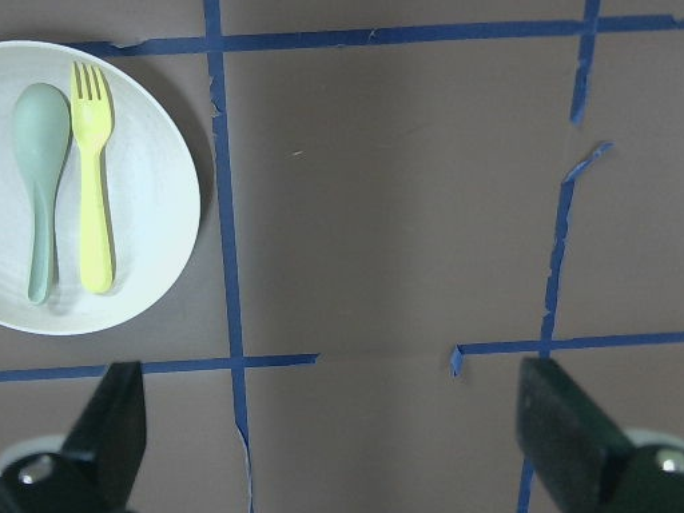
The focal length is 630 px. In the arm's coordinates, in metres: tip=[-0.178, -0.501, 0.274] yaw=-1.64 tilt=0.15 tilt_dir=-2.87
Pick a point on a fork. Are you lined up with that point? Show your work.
Fork: at (91, 103)
Where the gripper would land: (289, 140)
Error right in the picture ≈ -0.123 m
Error up in the picture ≈ 0.030 m
Picture right, in the arm's axes = (cos(yaw), sin(yaw)) = (cos(-1.64), sin(-1.64)) = (-0.069, -0.998)
Picture up, in the arm's axes = (-sin(yaw), cos(yaw)) = (0.998, -0.069)
Move = error right × picture right + error up × picture up = -0.123 × (-0.069, -0.998) + 0.030 × (0.998, -0.069) = (0.038, 0.121) m
New position = tip + move = (-0.178, -0.501) + (0.038, 0.121) = (-0.140, -0.380) m
Length of the move = √(0.038² + 0.121²) = 0.127 m
Lined up (within 0.02 m)? 0.127 ≥ 0.02, so no
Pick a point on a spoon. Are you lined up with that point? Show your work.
Spoon: at (40, 114)
Where the gripper would land: (289, 140)
Error right in the picture ≈ -0.159 m
Error up in the picture ≈ 0.023 m
Picture right, in the arm's axes = (cos(yaw), sin(yaw)) = (cos(-1.64), sin(-1.64)) = (-0.069, -0.998)
Picture up, in the arm's axes = (-sin(yaw), cos(yaw)) = (0.998, -0.069)
Move = error right × picture right + error up × picture up = -0.159 × (-0.069, -0.998) + 0.023 × (0.998, -0.069) = (0.034, 0.157) m
New position = tip + move = (-0.178, -0.501) + (0.034, 0.157) = (-0.144, -0.344) m
Length of the move = √(0.034² + 0.157²) = 0.161 m
Lined up (within 0.02 m)? 0.161 ≥ 0.02, so no
